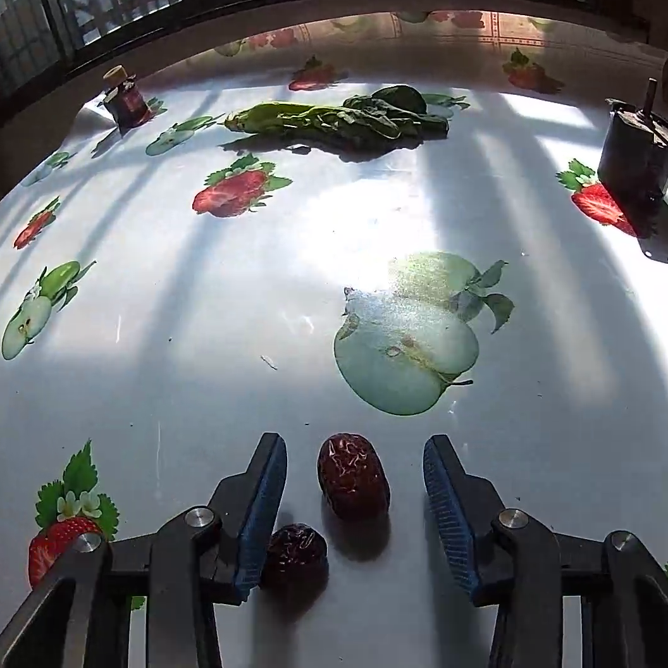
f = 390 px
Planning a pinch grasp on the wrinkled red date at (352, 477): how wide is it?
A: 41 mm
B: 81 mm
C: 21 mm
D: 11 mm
C
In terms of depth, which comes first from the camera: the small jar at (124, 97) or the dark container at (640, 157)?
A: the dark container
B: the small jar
A
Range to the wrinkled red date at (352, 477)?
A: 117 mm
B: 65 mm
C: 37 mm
A
